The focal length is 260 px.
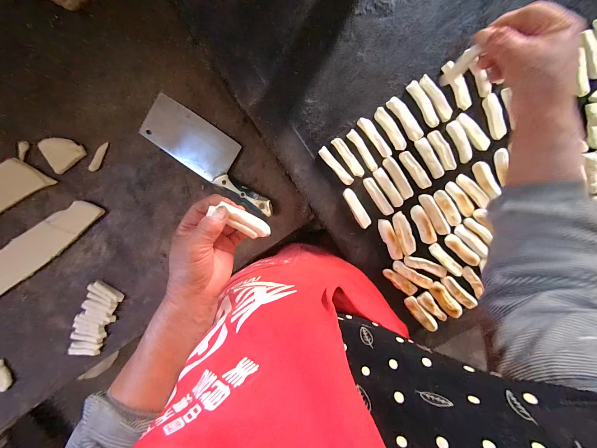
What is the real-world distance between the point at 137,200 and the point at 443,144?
0.590 metres

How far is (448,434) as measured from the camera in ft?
0.488

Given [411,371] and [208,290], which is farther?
[208,290]

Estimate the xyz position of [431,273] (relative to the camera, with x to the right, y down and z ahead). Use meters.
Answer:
(0.228, 0.086, 0.443)

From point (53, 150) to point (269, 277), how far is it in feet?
1.762

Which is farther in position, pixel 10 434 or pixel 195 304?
pixel 10 434

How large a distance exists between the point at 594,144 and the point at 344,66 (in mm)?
397

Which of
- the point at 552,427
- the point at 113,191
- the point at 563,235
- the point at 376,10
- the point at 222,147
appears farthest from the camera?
the point at 113,191

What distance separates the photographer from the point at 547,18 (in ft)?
0.853

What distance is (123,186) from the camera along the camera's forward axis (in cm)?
54.4

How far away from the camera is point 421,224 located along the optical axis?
17.04 inches

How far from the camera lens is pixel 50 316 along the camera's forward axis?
2.115ft

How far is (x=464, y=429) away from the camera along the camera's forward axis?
0.149 m

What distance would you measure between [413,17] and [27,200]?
2.676 ft

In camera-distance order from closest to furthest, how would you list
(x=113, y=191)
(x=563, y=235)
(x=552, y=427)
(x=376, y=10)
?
1. (x=552, y=427)
2. (x=563, y=235)
3. (x=376, y=10)
4. (x=113, y=191)

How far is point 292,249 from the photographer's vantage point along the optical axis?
532 mm

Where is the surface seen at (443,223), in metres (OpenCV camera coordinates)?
(0.237, -0.001, 0.423)

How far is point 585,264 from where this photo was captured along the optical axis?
0.797 feet

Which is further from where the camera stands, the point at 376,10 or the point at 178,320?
the point at 376,10

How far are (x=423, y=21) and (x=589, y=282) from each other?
402 millimetres

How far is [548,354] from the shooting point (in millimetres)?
190

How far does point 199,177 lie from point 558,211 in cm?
53.2

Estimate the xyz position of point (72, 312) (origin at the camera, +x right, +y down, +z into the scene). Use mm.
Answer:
(-557, 218, 634)
